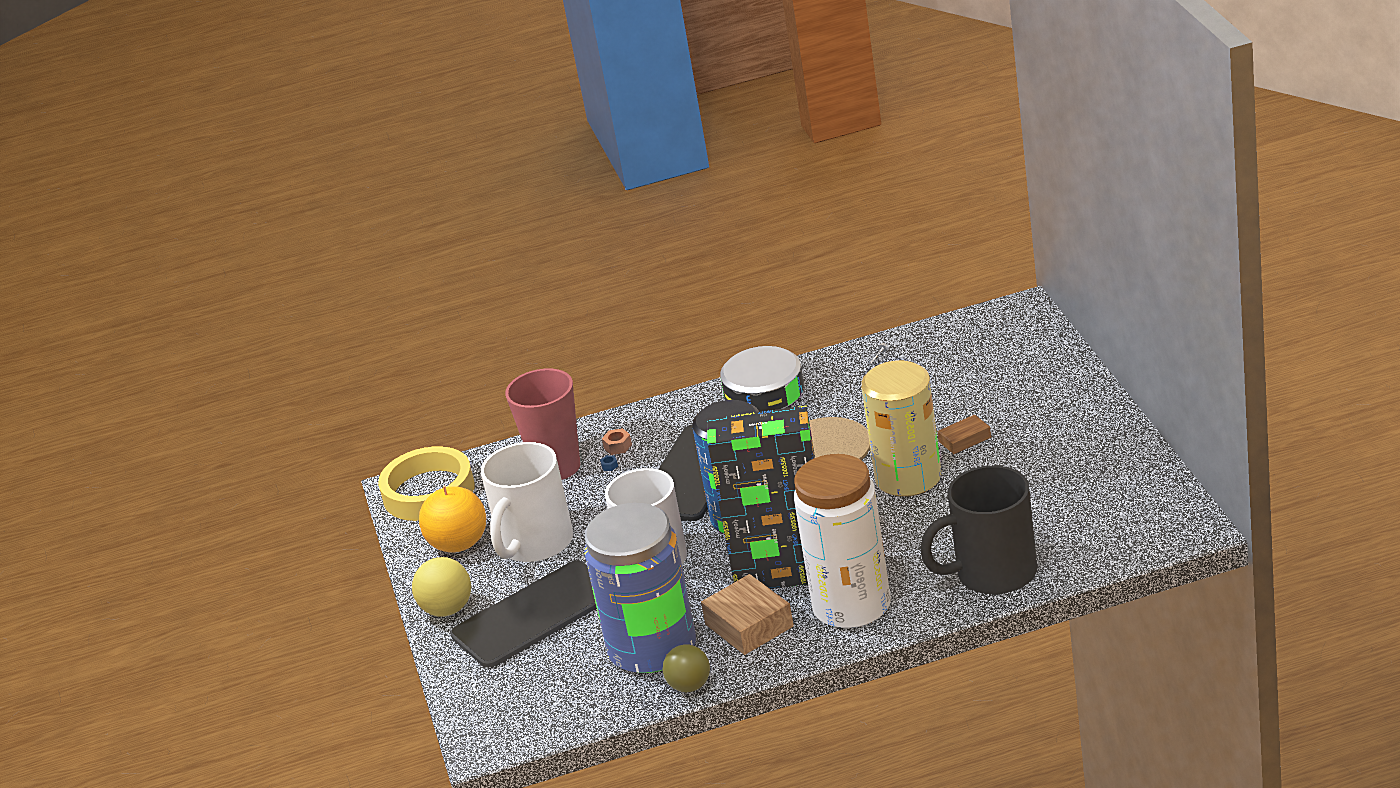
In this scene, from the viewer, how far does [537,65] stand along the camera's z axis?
17.440 ft

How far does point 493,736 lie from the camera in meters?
2.29

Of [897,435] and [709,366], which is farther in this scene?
[709,366]

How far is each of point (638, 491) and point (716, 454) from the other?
0.565ft

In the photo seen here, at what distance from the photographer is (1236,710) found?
2526mm

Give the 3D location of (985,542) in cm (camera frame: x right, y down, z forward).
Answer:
(26.0, 13.5, 231.6)

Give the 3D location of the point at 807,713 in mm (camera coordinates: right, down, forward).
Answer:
(148, 439, 3496)

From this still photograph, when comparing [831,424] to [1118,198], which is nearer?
[1118,198]

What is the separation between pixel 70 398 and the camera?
14.744ft

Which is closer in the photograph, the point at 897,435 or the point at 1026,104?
the point at 897,435

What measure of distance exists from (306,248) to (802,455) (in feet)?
8.70

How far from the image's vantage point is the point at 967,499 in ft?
7.77

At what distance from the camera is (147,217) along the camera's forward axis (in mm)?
5021

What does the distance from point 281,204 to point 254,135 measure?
332 mm

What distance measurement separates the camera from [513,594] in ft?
8.03

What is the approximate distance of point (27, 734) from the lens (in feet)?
12.22

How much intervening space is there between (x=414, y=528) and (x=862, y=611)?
0.51m
